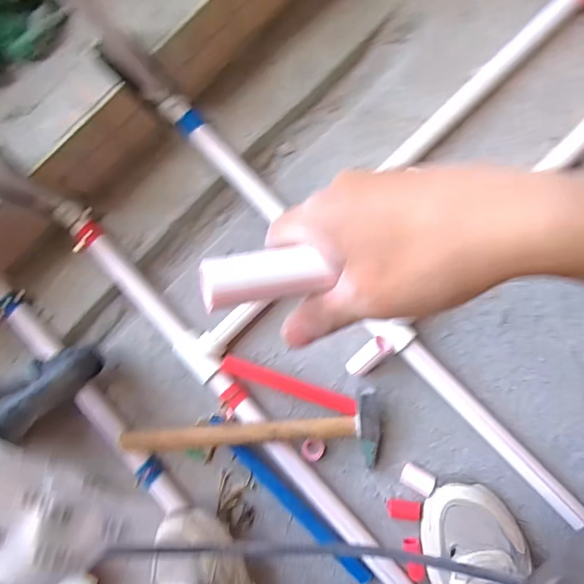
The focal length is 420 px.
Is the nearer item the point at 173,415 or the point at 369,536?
the point at 369,536

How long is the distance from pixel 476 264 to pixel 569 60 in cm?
53.4

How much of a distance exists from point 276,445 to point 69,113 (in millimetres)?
462

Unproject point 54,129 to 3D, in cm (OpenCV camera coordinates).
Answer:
(-27.4, -18.8, 49.0)

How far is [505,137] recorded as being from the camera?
54.1 centimetres

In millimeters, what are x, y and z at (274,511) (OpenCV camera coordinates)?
(-21, 276, 533)

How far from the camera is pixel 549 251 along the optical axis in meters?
0.16

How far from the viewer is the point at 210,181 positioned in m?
0.59

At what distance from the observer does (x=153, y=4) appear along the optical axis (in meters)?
0.46

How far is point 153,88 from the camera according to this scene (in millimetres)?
543

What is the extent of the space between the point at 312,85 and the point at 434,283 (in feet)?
1.64

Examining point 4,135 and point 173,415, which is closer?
point 4,135

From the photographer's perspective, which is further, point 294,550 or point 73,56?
point 294,550

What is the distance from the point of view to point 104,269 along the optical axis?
57.4cm

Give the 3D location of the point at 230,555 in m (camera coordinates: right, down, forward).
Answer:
(-0.068, 0.292, 0.470)

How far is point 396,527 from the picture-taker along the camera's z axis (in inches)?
20.25

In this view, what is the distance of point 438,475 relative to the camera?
0.51 metres

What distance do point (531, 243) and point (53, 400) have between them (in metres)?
0.45

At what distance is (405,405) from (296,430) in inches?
5.53

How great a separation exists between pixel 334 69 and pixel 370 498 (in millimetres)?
570

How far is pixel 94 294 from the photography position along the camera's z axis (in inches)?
23.11
